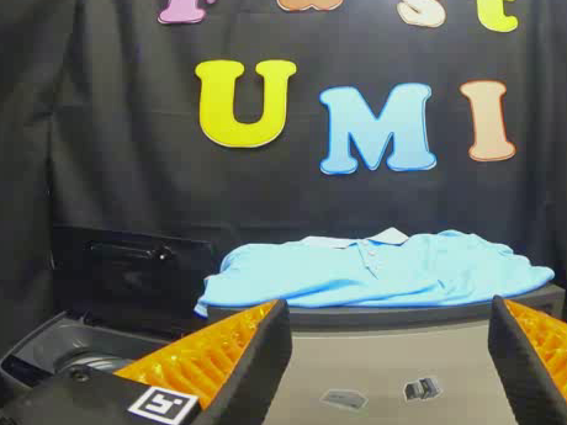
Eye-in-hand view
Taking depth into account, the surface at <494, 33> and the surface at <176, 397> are 141 centimeters apart.
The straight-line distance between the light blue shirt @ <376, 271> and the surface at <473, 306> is 12 centimeters.
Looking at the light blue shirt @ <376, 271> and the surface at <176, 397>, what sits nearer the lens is the surface at <176, 397>.
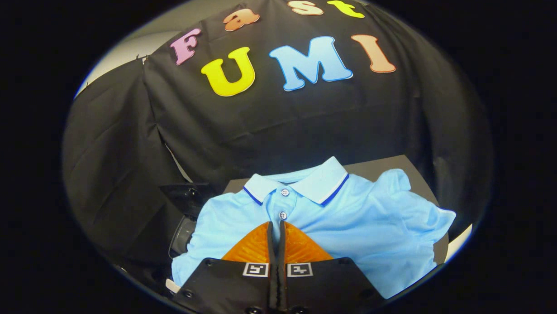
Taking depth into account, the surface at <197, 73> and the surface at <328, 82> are 75 centimeters apart.
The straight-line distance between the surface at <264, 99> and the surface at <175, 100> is 59 centimeters.
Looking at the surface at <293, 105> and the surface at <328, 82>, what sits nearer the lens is the surface at <328, 82>.
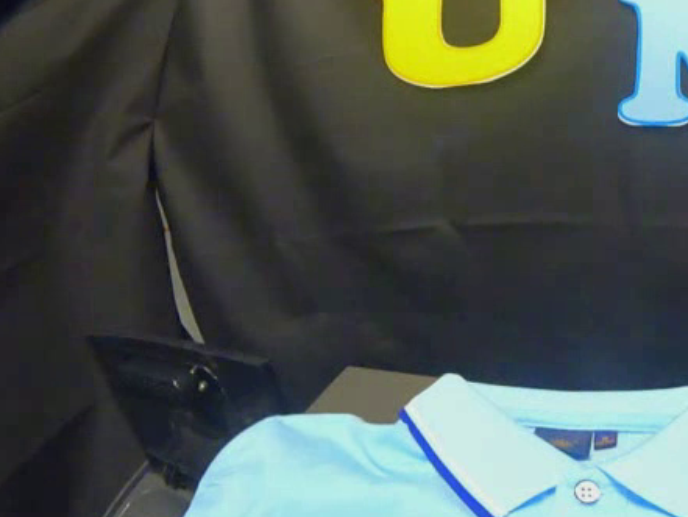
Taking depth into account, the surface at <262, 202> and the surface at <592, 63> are 62 centimeters apart.
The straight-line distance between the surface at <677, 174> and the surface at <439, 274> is 43 centimeters.
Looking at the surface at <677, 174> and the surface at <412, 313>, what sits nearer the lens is the surface at <677, 174>.
